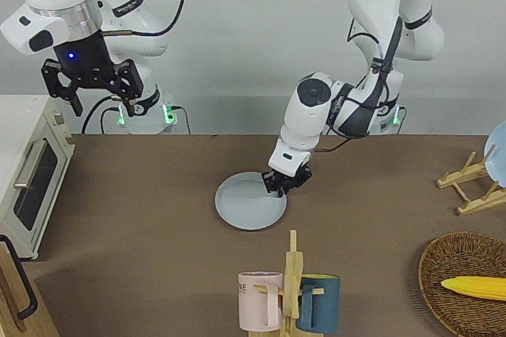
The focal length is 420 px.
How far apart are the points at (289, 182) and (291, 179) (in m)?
0.023
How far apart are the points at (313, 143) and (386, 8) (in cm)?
30.1
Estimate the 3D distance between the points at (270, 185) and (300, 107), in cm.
26.4
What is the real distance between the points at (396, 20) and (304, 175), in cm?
40.5
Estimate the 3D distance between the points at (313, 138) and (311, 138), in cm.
0.7
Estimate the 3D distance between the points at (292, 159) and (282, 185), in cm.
14.5
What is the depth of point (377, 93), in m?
0.881
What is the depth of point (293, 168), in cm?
91.3
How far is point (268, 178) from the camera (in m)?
1.033
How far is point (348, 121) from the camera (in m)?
0.897
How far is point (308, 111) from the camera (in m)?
0.833
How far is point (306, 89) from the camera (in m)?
0.834
